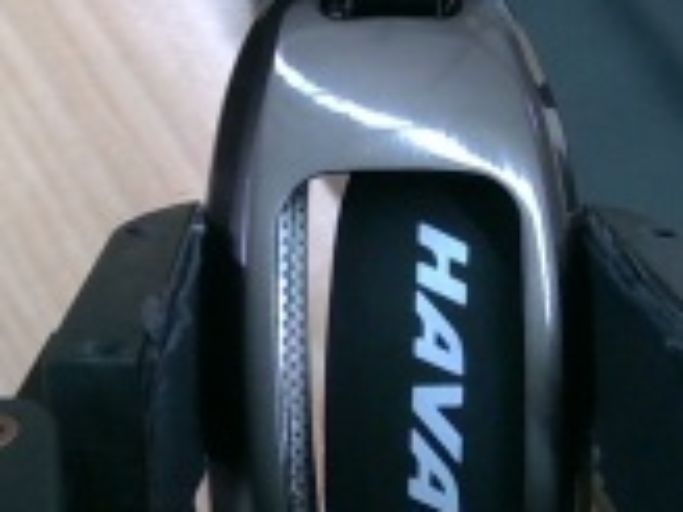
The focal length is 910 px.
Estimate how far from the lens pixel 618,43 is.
about 26.0 centimeters
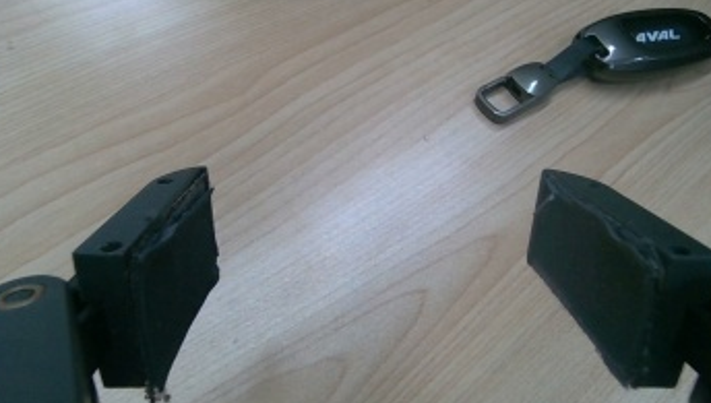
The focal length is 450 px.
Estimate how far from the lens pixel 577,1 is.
about 27.0 centimeters
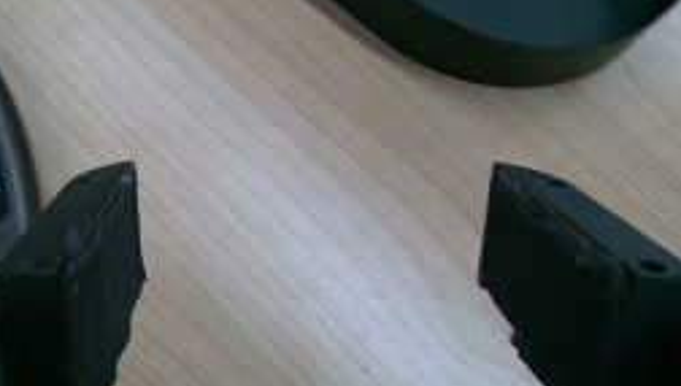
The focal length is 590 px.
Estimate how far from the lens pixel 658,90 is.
about 25.1 centimeters
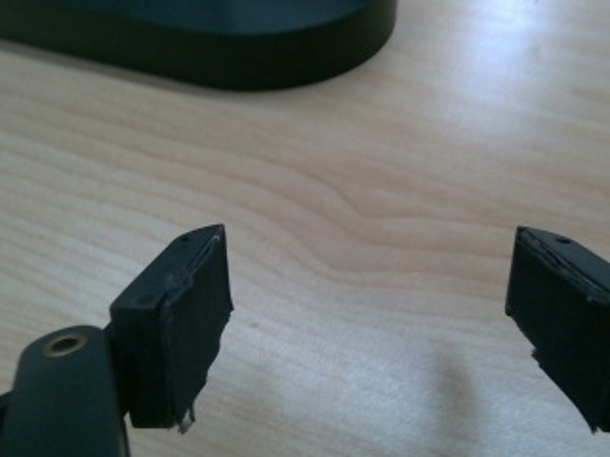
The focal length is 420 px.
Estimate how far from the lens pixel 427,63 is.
about 20.6 centimeters
